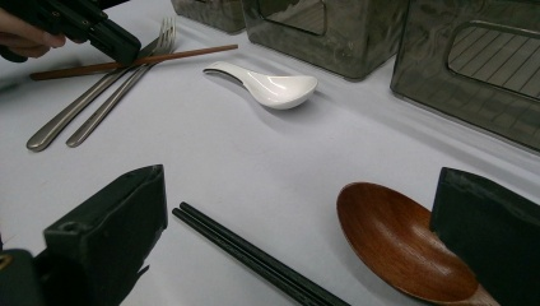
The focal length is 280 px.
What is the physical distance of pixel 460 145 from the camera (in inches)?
6.66

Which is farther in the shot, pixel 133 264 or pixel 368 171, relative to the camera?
pixel 368 171

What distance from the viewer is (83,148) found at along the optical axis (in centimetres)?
22.5

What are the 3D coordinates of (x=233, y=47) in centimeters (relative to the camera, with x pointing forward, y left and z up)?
(29.5, 3.9, 11.2)

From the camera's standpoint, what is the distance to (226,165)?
0.615ft

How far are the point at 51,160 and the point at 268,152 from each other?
17.7 centimetres

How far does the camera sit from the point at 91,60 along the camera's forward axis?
0.341 m

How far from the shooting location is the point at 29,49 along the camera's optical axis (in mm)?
282

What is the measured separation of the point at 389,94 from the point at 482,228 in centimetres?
16.2

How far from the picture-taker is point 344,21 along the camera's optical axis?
202 mm

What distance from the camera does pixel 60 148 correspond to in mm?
229

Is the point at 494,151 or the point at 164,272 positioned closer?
the point at 164,272

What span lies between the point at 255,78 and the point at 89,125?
0.495ft

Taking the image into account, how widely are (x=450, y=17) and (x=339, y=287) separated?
15.5 cm

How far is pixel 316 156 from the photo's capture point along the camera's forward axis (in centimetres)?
18.0

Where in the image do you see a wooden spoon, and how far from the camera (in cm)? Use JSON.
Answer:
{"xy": [394, 242], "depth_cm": 12.8}

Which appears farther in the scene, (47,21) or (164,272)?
(47,21)

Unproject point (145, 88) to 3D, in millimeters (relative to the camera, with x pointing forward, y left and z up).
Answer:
(275, 124, 64)
